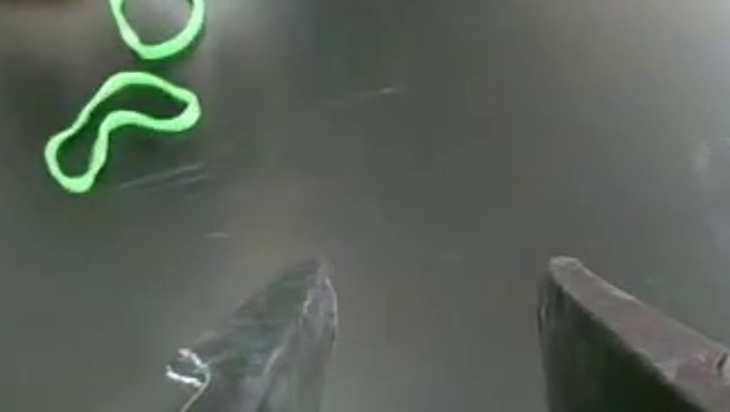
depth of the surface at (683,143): 28 cm
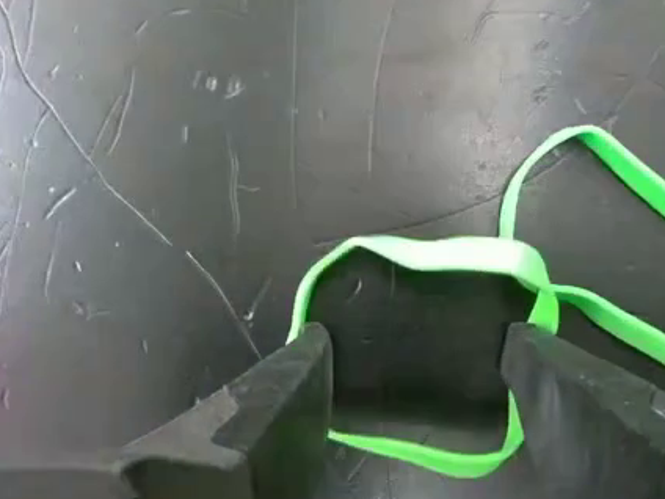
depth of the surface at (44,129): 11 cm
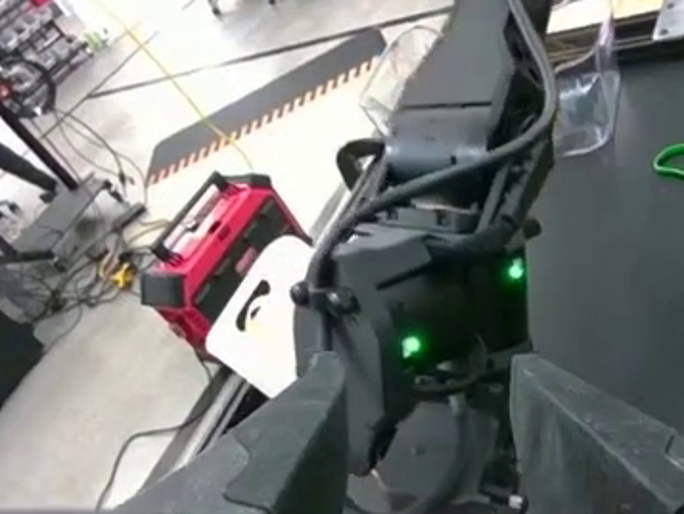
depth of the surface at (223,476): 7 cm
